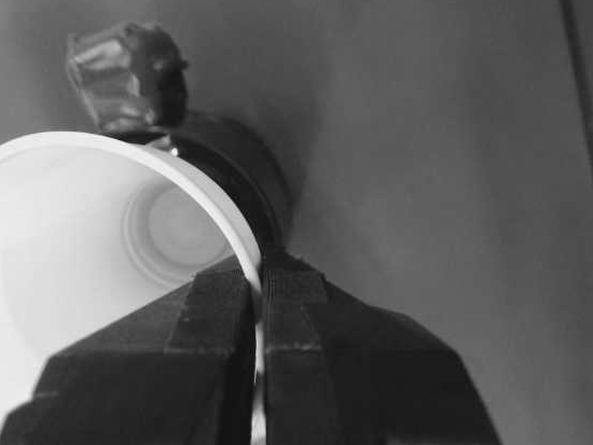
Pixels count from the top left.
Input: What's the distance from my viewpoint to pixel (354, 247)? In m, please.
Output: 0.256 m.
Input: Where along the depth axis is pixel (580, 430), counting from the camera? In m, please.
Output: 0.267 m.
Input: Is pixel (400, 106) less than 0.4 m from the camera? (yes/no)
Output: Yes.
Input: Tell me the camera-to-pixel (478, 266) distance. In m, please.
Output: 0.254 m.
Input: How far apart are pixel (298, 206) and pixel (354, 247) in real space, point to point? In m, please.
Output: 0.026 m.
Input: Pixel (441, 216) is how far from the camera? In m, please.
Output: 0.251 m.
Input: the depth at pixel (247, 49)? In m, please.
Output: 0.242 m.
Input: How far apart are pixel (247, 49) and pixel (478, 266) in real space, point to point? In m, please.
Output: 0.116 m.
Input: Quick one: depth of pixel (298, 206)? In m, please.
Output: 0.253 m.
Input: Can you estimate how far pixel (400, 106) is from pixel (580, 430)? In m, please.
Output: 0.150 m.
